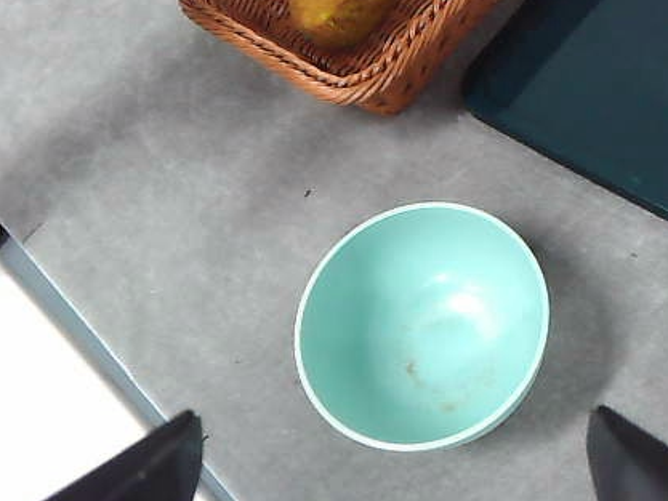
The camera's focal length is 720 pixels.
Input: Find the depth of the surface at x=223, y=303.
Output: Around 441 mm.
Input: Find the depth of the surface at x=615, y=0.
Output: Around 421 mm.
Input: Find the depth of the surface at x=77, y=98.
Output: Around 583 mm.
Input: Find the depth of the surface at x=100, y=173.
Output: Around 534 mm.
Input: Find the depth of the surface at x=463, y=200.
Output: Around 408 mm.
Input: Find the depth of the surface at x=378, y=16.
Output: Around 468 mm.
